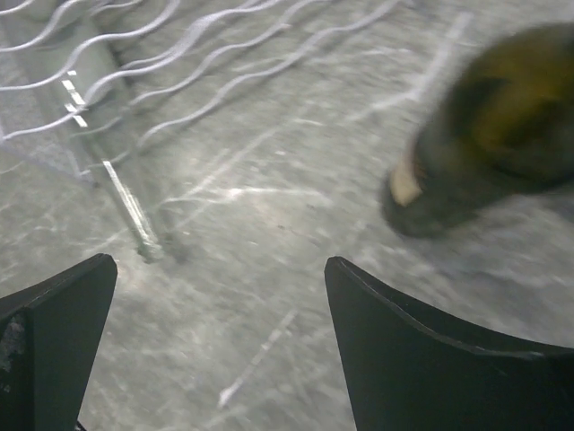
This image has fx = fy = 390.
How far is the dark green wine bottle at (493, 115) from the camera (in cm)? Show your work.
True size ≈ 6.2 cm
Edge pixels: (474, 59), (521, 193)
Size in the image = sqrt((521 - 474)^2 + (193 - 59)^2) = 142 px
Depth = focal length * true size / size in the image = 390 * 6.2 / 142 = 17.0 cm
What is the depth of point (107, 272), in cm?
14.4
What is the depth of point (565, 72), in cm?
13.3
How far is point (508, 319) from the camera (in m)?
0.317
